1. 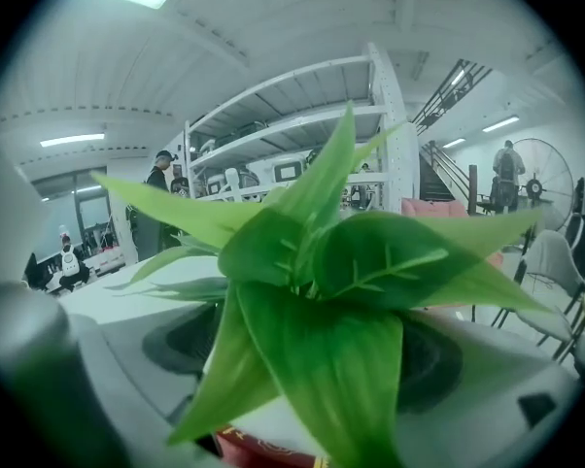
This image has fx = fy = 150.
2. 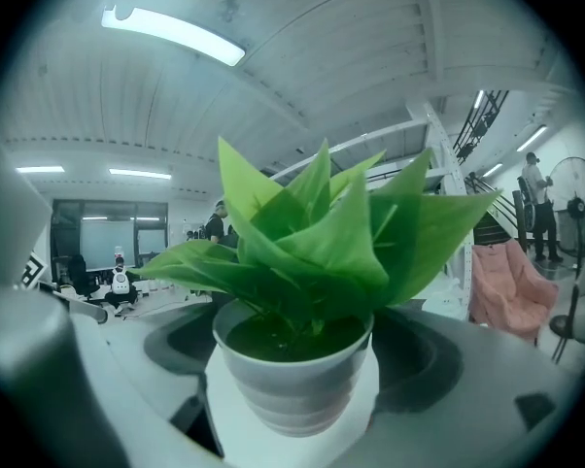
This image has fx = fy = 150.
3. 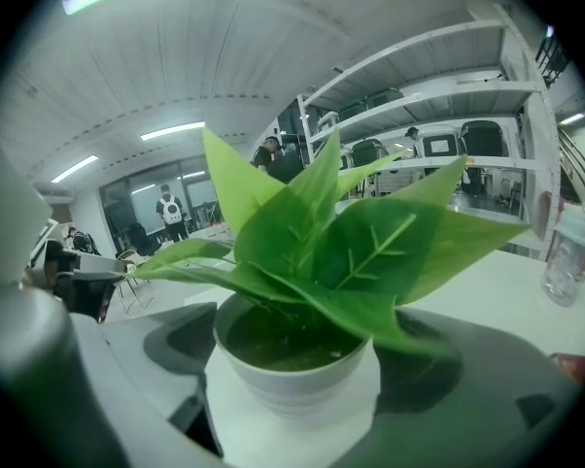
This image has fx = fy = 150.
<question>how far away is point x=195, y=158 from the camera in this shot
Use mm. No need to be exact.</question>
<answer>about 3540 mm</answer>
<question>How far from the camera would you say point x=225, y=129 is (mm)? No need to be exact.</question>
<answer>about 3071 mm</answer>
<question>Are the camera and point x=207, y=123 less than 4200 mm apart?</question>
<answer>yes</answer>
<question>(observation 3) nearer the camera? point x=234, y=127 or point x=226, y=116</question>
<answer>point x=226, y=116</answer>
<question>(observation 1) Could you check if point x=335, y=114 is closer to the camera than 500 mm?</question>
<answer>no</answer>
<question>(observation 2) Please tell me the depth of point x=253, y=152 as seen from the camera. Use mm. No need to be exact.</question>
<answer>about 2551 mm</answer>
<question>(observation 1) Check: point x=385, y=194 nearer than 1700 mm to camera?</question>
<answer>yes</answer>
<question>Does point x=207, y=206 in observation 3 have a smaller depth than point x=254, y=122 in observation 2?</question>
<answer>no</answer>
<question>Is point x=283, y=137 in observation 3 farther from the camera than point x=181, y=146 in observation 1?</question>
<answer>yes</answer>
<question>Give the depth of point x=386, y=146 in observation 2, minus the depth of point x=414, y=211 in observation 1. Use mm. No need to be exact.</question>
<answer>156 mm</answer>
